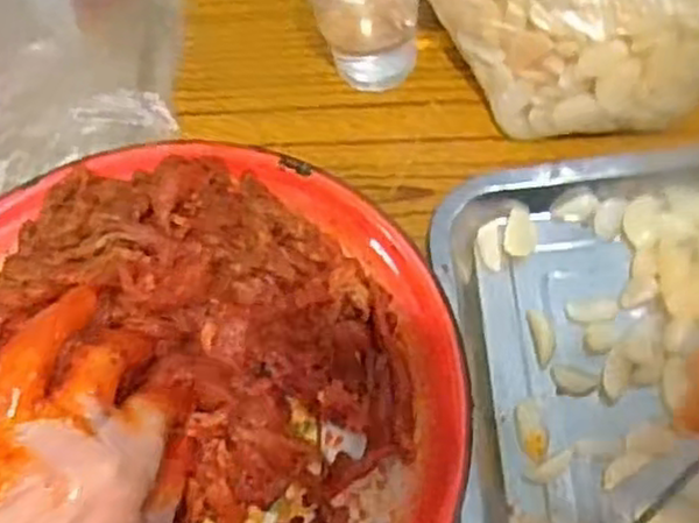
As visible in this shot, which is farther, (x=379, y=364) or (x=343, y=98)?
(x=343, y=98)

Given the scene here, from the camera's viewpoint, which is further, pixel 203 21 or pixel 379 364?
pixel 203 21

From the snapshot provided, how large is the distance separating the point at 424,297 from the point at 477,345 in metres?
0.04

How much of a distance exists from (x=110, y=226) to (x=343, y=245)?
0.372 feet

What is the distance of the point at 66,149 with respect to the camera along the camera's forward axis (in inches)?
19.11

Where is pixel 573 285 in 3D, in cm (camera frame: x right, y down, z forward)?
(11.5, 1.2, 41.7)

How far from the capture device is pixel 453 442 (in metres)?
0.38

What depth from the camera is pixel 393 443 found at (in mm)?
394

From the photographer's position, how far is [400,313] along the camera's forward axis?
0.42 m

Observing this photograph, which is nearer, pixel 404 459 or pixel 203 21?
pixel 404 459

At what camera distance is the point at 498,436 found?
1.287ft

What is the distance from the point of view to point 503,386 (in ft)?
1.32

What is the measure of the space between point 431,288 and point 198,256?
111mm

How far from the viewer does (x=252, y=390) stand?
15.47 inches

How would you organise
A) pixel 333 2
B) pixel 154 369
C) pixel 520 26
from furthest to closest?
1. pixel 333 2
2. pixel 520 26
3. pixel 154 369

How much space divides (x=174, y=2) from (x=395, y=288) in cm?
24.4

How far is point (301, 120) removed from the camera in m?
0.49

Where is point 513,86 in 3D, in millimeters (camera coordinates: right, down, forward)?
(88, -93, 440)

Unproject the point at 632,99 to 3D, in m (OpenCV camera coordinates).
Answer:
(0.148, -0.085, 0.425)

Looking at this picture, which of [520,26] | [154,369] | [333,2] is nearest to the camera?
[154,369]

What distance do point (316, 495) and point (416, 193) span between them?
16.9cm

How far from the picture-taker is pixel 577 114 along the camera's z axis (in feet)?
1.42

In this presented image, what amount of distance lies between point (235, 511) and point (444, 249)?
161 mm
